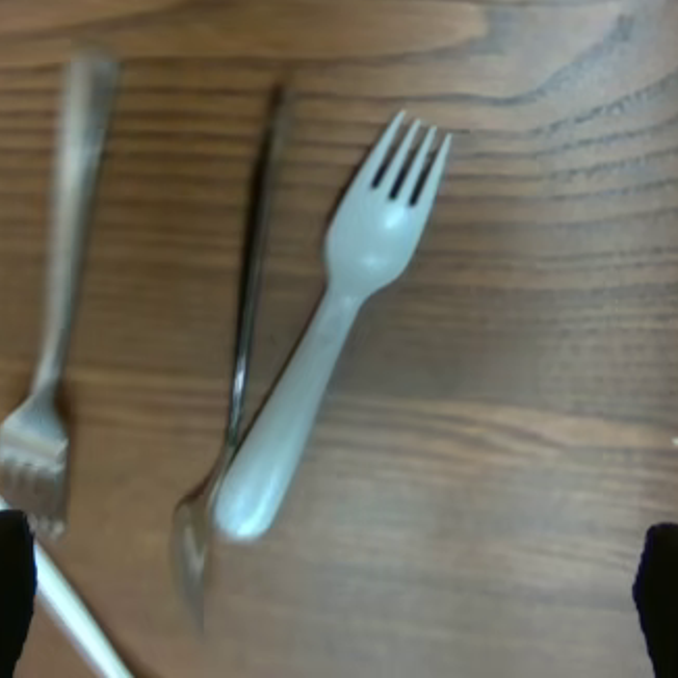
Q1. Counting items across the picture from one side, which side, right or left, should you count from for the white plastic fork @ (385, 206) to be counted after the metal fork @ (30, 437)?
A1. left

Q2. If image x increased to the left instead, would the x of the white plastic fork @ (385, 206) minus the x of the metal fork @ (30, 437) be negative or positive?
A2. negative

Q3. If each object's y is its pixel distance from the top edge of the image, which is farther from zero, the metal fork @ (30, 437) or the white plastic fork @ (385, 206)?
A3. the metal fork

